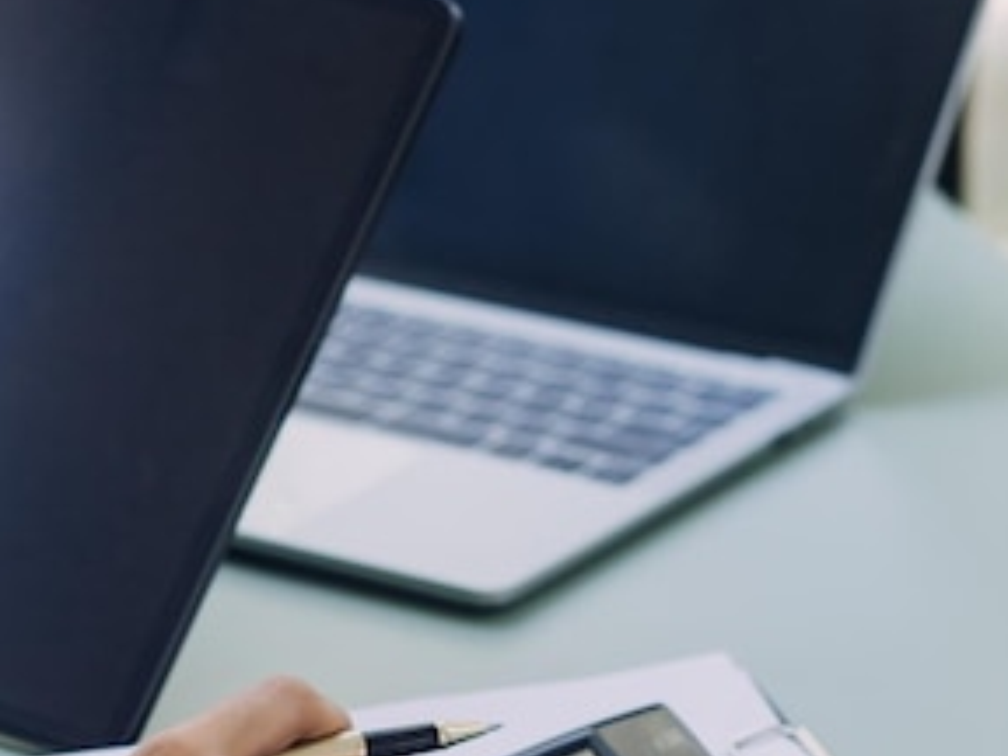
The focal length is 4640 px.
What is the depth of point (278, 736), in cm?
107.9
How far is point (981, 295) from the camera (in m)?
1.47
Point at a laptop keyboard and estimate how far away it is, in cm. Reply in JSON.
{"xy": [512, 393], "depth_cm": 136.6}
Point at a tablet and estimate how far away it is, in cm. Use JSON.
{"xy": [64, 323], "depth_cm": 123.5}
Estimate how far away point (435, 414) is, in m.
1.35
